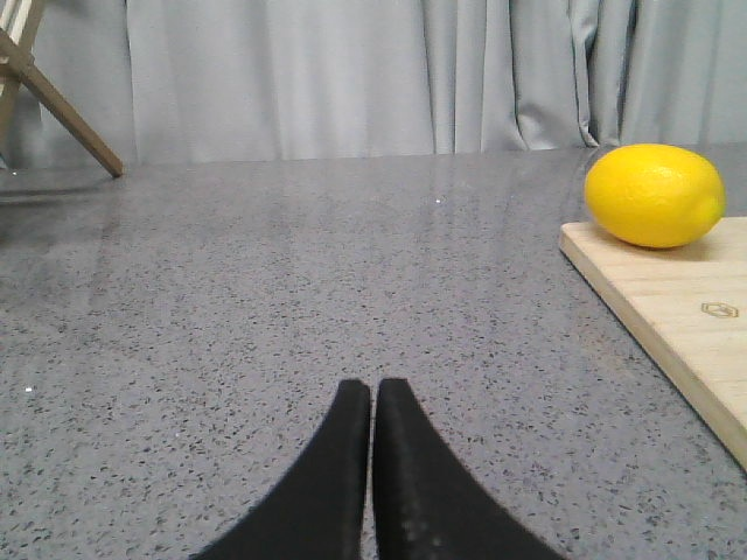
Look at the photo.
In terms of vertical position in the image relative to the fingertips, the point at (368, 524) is further down.
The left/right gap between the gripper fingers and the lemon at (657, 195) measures 17 centimeters to the right.
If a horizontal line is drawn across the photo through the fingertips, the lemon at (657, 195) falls above it.
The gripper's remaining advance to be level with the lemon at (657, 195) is 23 centimeters.
